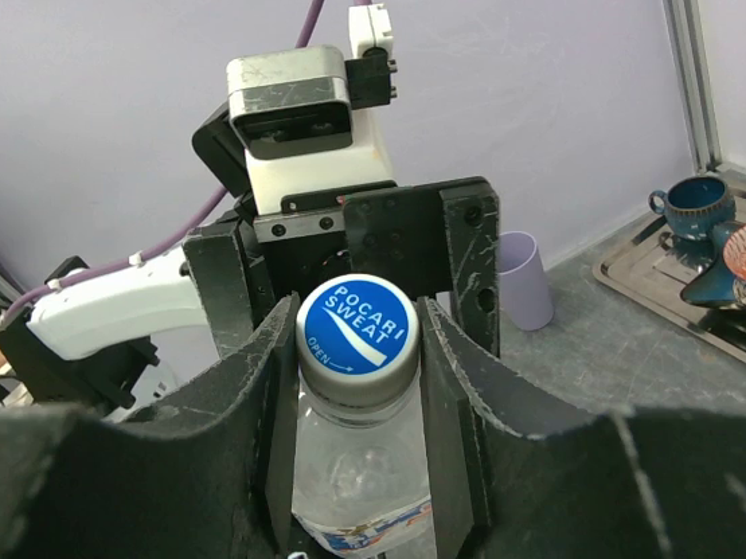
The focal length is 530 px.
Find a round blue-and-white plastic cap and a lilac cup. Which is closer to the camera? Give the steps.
Round blue-and-white plastic cap: pixel (359, 354), depth ≈ 12.0 cm
Lilac cup: pixel (523, 282), depth ≈ 69.5 cm
Compare the depths: 12.0 < 69.5
Closer to the camera: round blue-and-white plastic cap
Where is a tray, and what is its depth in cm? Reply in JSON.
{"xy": [648, 269], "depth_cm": 74.0}
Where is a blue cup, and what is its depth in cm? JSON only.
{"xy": [699, 202], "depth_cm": 73.6}
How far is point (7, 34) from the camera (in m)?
0.600
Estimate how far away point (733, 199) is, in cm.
70.2
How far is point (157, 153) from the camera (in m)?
0.693
